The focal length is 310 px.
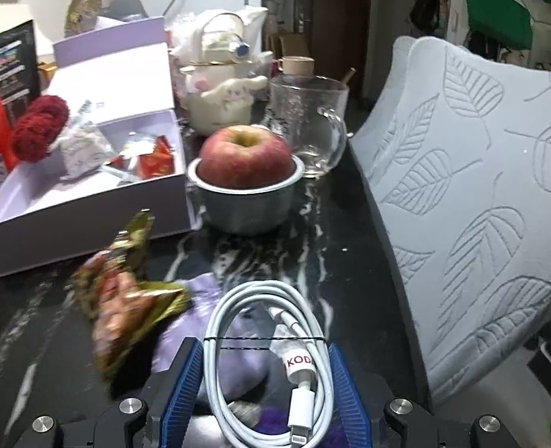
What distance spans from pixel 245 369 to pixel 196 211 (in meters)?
0.185

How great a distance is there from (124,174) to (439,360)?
0.400m

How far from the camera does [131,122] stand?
39.7cm

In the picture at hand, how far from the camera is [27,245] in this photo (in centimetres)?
21.9

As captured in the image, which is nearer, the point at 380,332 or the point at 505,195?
the point at 380,332

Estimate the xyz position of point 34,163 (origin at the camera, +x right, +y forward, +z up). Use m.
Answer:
(-0.335, 0.337, 0.098)

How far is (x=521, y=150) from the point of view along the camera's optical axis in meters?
0.255

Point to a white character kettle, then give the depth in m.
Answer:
[221,94], 0.394 m

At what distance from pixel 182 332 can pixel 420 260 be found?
30.7 cm

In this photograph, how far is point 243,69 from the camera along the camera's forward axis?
0.411 meters

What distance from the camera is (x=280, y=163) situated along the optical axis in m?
0.239

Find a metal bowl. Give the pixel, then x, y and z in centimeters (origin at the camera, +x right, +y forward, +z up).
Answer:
(247, 212), at (-2.2, 24.2, 0.9)

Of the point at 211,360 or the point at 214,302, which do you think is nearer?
the point at 211,360

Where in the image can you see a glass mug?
[313, 125]

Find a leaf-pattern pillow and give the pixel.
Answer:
[500, 200]

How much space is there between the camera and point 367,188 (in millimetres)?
359

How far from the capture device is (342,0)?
2.951m

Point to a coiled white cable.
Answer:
(273, 363)

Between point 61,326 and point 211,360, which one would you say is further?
point 61,326

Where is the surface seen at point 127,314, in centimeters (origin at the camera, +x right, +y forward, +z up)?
(-8.1, 15.1, -4.8)

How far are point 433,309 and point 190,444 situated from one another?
0.289 m

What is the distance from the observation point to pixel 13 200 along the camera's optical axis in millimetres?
275

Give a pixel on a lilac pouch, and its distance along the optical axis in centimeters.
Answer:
(184, 343), 10.6 centimeters
